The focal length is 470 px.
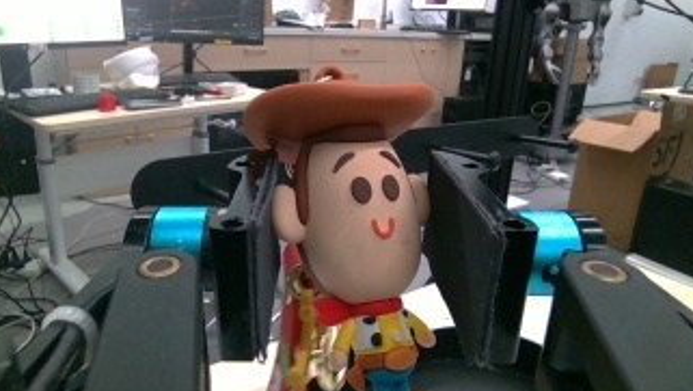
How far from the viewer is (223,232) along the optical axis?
0.073 meters

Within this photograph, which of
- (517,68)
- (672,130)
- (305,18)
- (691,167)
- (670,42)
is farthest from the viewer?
(670,42)

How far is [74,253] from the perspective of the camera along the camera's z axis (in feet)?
5.837

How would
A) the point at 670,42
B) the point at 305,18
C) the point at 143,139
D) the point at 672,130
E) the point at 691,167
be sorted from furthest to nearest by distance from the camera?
the point at 670,42, the point at 305,18, the point at 691,167, the point at 672,130, the point at 143,139

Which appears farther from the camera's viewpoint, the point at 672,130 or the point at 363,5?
the point at 363,5

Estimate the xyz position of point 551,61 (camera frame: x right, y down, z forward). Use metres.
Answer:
(1.450, -0.955, 3.394)

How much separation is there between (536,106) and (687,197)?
6.355 ft

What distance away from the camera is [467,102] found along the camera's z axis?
10.549ft

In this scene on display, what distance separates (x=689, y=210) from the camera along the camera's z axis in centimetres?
185.8

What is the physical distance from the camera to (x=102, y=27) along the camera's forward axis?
4.555 feet

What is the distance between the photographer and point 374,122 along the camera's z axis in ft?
0.300

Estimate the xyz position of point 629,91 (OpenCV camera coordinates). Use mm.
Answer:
(3330, -1234, 5730)

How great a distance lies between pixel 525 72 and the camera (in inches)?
50.48

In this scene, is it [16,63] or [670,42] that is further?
[670,42]

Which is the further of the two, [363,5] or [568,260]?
[363,5]

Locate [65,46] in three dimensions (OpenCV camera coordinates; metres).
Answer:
(-0.852, -0.452, 1.333)

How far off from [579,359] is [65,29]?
1.601 metres

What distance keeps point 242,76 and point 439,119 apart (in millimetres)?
1517

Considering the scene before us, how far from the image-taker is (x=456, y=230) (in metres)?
0.091

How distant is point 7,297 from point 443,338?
5.343ft

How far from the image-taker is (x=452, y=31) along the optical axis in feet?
11.055

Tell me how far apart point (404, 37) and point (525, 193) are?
1253 millimetres

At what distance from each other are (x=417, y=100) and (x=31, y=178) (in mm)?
2645
